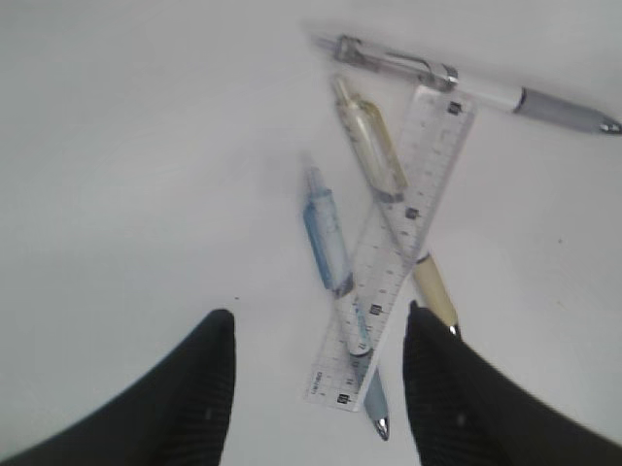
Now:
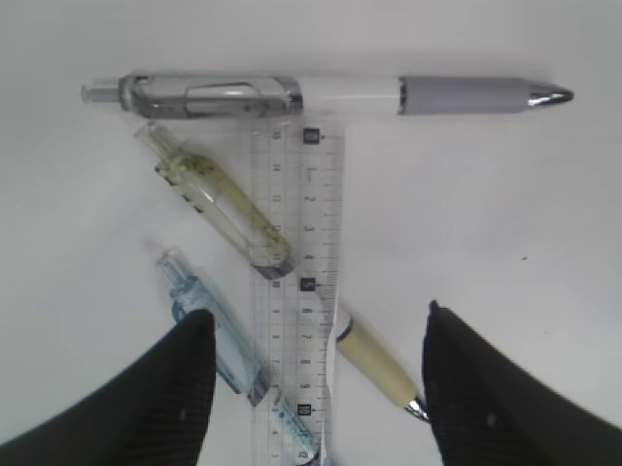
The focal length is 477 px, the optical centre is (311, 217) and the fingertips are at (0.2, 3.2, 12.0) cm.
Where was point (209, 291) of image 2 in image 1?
[334, 202]
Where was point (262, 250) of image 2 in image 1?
[389, 180]
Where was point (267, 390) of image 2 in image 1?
[352, 289]
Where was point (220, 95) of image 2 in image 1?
[404, 64]
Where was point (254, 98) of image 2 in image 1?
[425, 72]
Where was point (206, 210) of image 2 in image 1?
[361, 141]
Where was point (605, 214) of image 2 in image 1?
out of view
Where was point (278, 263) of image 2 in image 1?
[395, 192]
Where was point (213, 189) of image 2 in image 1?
[370, 128]
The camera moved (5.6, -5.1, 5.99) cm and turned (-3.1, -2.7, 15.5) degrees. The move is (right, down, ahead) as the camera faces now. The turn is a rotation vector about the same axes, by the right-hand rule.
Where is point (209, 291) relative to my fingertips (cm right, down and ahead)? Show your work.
In image 1: (334, 202)
Lens distortion: small
Corrected for the turn = (334, 202) rotated by (3.1, 2.7, -15.5) degrees = (348, 168)
Shift in x = 348 - 209 = 139 px
Pixels from centre = 348 - 311 = 37 px
Depth = (focal length · move right - pixels from centre · move ahead) / shift = (477 · 5.6 - 37 · 5.99) / 139 = (2671.2 - 221.63) / 139 = 2449.57 / 139 = 17.6 cm
Right of the camera = (x - centre x) · depth / focal length = (209 - 311) · 17.6 / 477 = -3.8 cm
Down from the camera = (y - centre y) · depth / focal length = (291 - 217) · 17.6 / 477 = 2.7 cm
From the fingertips = (right, down, depth) - fingertips = (-3.8, 2.7, 17.6) - (0.2, 3.2, 12.0) = (-4.0, -0.5, 5.6) cm
Would the fingertips close on that exact spot? no
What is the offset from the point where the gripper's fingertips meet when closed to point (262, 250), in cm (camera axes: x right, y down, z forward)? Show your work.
In image 1: (389, 180)
Lens distortion: small
Corrected for the turn = (389, 180) rotated by (3.1, 2.7, -15.5) degrees = (396, 131)
Shift in x = 396 - 262 = 134 px
Pixels from centre = 396 - 311 = 85 px
Depth = (focal length · move right - pixels from centre · move ahead) / shift = (477 · 5.6 - 85 · 5.99) / 134 = (2671.2 - 509.15) / 134 = 2162.05 / 134 = 16.1 cm
Right of the camera = (x - centre x) · depth / focal length = (262 - 311) · 16.1 / 477 = -1.7 cm
Down from the camera = (y - centre y) · depth / focal length = (250 - 217) · 16.1 / 477 = 1.1 cm
From the fingertips = (right, down, depth) - fingertips = (-1.7, 1.1, 16.1) - (0.2, 3.2, 12.0) = (-1.9, -2.1, 4.1) cm
Would the fingertips close on that exact spot? no
